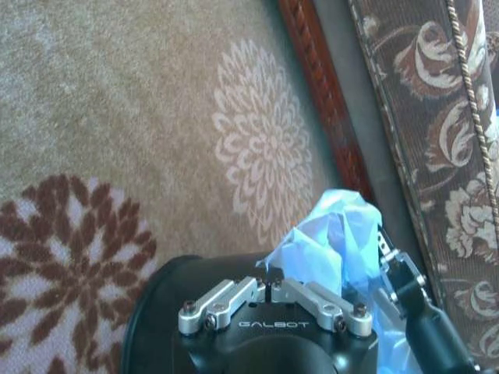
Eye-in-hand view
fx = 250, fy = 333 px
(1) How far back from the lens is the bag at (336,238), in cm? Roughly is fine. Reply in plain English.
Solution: From the lens, the bag at (336,238) is about 23 cm away.
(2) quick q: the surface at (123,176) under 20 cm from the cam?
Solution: No
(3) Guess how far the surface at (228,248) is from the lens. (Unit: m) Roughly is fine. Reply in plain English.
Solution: The camera is separated from the surface at (228,248) by 0.53 m.
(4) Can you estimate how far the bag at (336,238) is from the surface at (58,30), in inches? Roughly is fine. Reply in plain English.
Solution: The straight-line distance between the surface at (58,30) and the bag at (336,238) is 16 in.
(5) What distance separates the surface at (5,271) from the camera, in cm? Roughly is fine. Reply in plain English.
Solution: The surface at (5,271) is at a depth of 28 cm.
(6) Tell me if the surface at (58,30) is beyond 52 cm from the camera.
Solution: No
